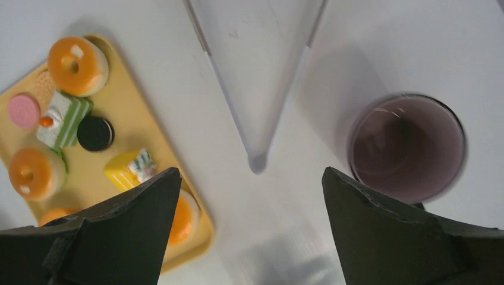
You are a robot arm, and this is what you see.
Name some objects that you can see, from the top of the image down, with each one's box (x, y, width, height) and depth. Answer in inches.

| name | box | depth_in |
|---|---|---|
| metal tongs | [184, 0, 145, 175] | 11.9 |
| yellow tray | [0, 35, 214, 239] | 12.5 |
| toy donut | [48, 37, 61, 60] | 11.6 |
| green toy cake slice | [36, 91, 57, 59] | 11.9 |
| pink toy macaron | [8, 93, 32, 35] | 13.1 |
| brown cup | [348, 94, 118, 109] | 10.5 |
| black toy cookie | [77, 115, 37, 37] | 12.4 |
| toy donut | [8, 147, 58, 54] | 12.1 |
| yellow toy cake | [104, 148, 52, 43] | 10.9 |
| toy donut | [168, 189, 32, 57] | 11.2 |

